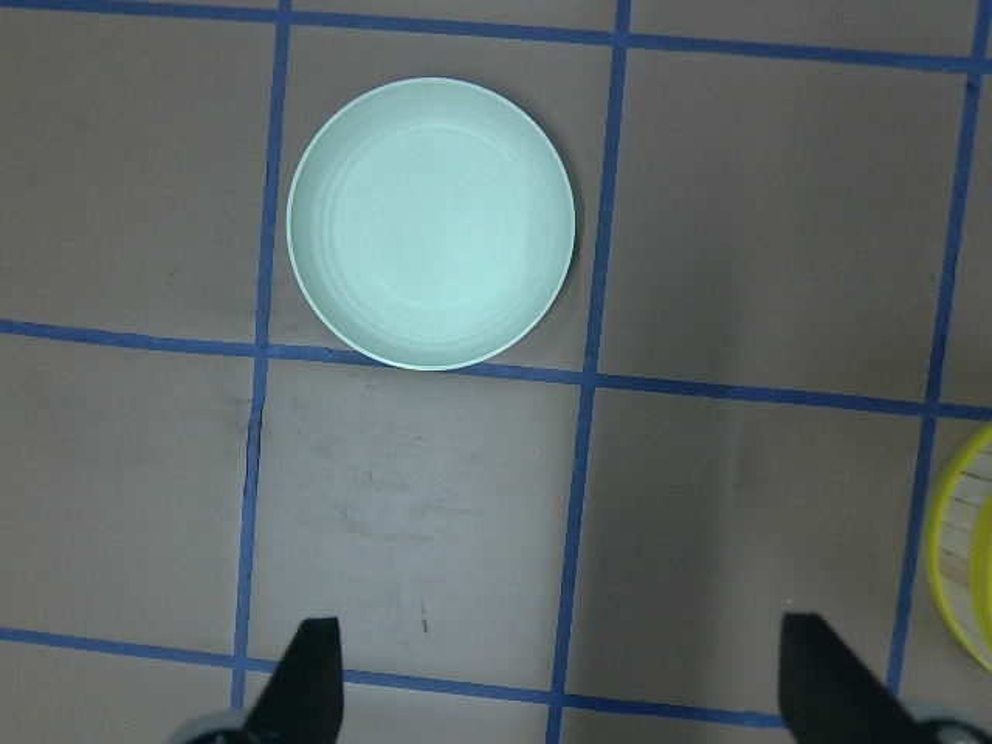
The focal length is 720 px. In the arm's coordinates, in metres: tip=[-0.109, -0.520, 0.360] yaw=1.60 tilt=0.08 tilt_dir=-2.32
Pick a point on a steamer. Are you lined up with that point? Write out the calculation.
Steamer: at (964, 549)
Where the gripper would land: (546, 428)
Error right in the image ≈ 0.272 m
Error up in the image ≈ -0.074 m
Image right, in the arm's axes = (cos(yaw), sin(yaw)) = (cos(1.60), sin(1.60)) = (-0.029, 1.000)
Image up, in the arm's axes = (-sin(yaw), cos(yaw)) = (-1.000, -0.029)
Move = error right * image right + error up * image up = 0.272 * (-0.029, 1.000) + (-0.074) * (-1.000, -0.029) = (0.066, 0.274) m
Target = tip + move = (-0.109, -0.520) + (0.066, 0.274) = (-0.043, -0.246) m
Distance to move = sqrt(0.066^2 + 0.274^2) = 0.282 m
Lined up (within 0.02 m)? 0.282 >= 0.02, so no
